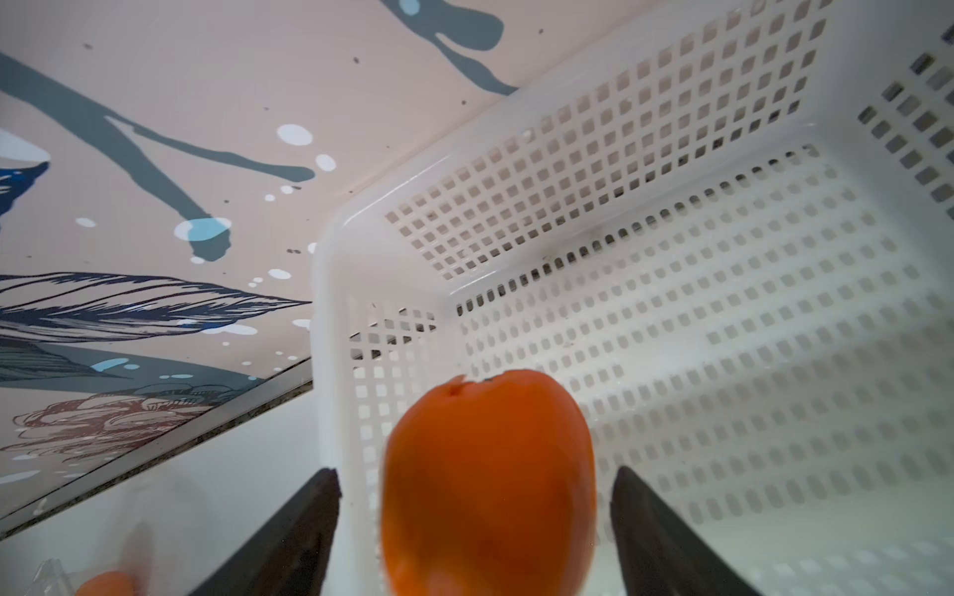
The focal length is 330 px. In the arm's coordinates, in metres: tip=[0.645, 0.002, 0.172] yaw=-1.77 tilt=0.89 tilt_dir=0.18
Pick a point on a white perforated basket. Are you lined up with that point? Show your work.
White perforated basket: pixel (677, 234)
Going straight down, the gripper lands at: (565, 451)
Gap right in the image: about 0.084 m
Gap up in the image: about 0.127 m
Image right, in the arm's axes = (cos(yaw), sin(yaw)) = (cos(-1.77), sin(-1.77)) = (-0.198, -0.980)
Image up, in the arm's axes = (-sin(yaw), cos(yaw)) = (0.980, -0.198)
Move = gap right * image right + gap up * image up = 0.084 * (-0.198, -0.980) + 0.127 * (0.980, -0.198) = (0.108, -0.107) m
New position = tip + move = (0.645, 0.002) + (0.108, -0.107) = (0.753, -0.105) m
Length of the move = sqrt(0.108^2 + (-0.107)^2) = 0.152 m
Lined up (within 0.02 m)? 0.152 >= 0.02, so no
